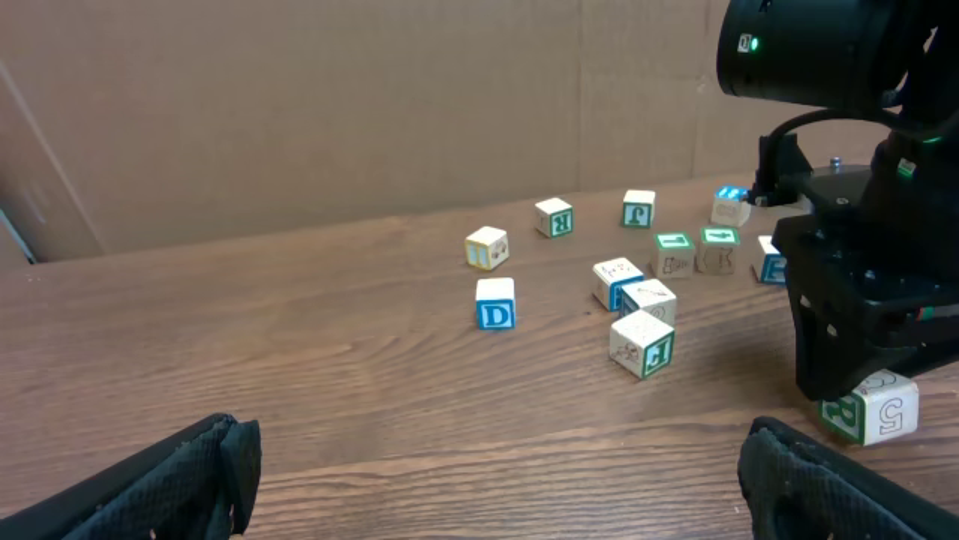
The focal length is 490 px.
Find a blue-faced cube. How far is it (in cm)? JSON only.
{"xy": [618, 272], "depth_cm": 39.4}
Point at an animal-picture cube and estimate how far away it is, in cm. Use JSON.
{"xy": [487, 242], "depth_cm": 46.2}
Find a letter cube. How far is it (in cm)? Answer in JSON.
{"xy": [874, 414], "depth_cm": 24.4}
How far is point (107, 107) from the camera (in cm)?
56.6
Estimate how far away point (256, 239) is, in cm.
60.9
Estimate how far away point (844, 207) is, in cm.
23.3
